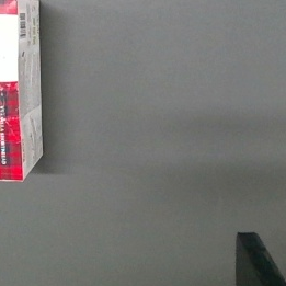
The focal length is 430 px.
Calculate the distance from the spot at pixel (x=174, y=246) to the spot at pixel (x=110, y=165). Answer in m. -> About 0.150 m apart.
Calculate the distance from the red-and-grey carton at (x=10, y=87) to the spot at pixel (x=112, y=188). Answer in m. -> About 0.213 m apart.
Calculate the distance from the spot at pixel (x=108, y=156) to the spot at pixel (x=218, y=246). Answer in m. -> About 0.207 m apart.
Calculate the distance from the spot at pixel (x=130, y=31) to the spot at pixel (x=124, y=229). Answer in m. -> About 0.274 m apart.
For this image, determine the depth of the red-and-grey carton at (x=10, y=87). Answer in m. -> The red-and-grey carton at (x=10, y=87) sits about 0.441 m away.
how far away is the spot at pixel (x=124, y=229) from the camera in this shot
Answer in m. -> 0.608 m.
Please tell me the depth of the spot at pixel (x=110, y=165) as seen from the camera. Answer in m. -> The spot at pixel (x=110, y=165) sits about 0.579 m away.
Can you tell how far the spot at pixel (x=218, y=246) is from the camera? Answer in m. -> About 0.625 m from the camera.
